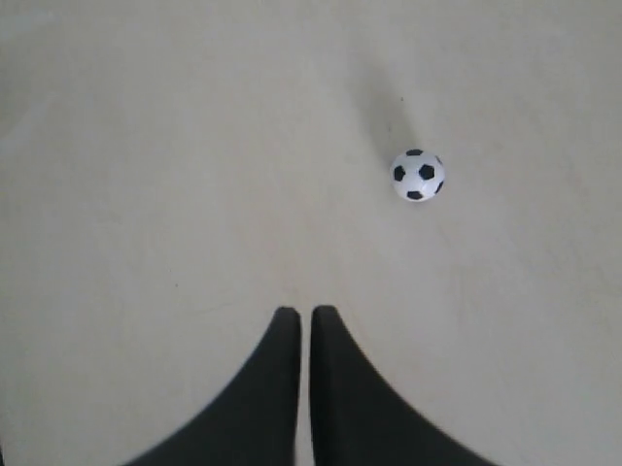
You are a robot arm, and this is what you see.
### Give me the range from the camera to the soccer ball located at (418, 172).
The camera is 30.7 cm from the soccer ball located at (418, 172).

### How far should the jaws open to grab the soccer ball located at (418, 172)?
Approximately 3.4 cm.

